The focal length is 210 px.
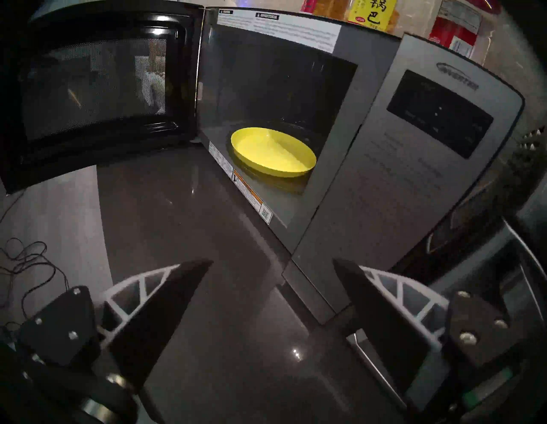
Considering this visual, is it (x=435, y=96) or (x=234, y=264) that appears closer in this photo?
(x=435, y=96)

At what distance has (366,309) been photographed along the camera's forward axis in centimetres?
8.4

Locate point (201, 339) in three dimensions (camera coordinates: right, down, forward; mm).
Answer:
(-78, 151, 219)

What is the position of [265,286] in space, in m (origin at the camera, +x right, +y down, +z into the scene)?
(-0.007, 0.111, 0.288)

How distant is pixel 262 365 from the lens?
21.3 cm

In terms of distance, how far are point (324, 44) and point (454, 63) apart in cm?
13.9

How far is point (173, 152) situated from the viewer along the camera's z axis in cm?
46.8

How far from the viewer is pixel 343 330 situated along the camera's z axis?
0.235 meters

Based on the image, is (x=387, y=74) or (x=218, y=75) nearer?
(x=387, y=74)

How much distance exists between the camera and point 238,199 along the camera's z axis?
1.328 feet

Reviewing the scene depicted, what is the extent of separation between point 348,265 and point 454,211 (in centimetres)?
8.3

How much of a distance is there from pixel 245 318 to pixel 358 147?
0.751 feet

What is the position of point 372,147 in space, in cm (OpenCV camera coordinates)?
(7.6, -4.5, 14.9)

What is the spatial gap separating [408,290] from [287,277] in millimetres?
220

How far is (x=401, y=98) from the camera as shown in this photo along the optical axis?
12.4 centimetres

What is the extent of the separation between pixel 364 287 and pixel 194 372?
0.213 m

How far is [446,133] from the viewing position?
0.358 feet

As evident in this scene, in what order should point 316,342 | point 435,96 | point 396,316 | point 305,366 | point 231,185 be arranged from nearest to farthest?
point 396,316, point 435,96, point 305,366, point 316,342, point 231,185

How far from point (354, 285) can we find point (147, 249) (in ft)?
0.951

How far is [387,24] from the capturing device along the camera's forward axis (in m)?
0.272

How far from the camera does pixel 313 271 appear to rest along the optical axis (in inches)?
9.32

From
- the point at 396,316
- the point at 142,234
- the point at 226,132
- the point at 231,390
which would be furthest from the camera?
the point at 226,132

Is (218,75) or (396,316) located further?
(218,75)
